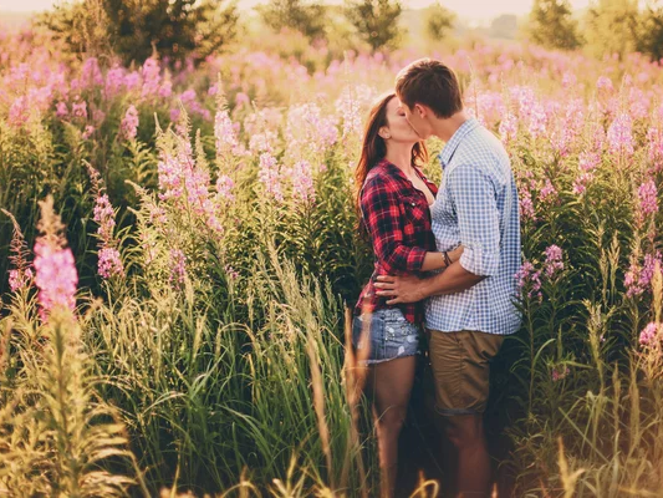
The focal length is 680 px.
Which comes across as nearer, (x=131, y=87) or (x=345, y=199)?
(x=345, y=199)

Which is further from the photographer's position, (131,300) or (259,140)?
(259,140)

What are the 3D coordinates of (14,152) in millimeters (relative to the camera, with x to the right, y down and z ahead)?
(-3116, -947, 6667)

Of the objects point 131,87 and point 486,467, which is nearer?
point 486,467

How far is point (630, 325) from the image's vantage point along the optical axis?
13.0 feet

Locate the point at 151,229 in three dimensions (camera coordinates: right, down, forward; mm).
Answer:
(-1358, -145, 5104)

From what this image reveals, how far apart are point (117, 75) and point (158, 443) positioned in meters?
6.35

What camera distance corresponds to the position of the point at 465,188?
11.2 feet

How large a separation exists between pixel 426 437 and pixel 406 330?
1132mm

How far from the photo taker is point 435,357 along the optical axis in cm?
378

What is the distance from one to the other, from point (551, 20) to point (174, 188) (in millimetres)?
30427

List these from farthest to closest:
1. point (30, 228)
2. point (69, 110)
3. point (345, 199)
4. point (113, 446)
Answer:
point (69, 110), point (30, 228), point (345, 199), point (113, 446)

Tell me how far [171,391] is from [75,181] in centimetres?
386

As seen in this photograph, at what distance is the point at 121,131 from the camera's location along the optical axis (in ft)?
24.1

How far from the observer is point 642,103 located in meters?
7.38

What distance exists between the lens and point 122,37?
12917mm

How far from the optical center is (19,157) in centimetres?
664

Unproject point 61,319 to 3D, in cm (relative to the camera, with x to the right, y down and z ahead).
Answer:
(-95, 25, 238)

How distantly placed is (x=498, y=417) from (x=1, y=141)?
208 inches

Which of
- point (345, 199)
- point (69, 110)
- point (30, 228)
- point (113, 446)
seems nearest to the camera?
point (113, 446)

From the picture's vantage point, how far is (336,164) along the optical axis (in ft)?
19.1

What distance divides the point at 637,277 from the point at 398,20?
73.5ft

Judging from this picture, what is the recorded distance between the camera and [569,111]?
5.72 metres
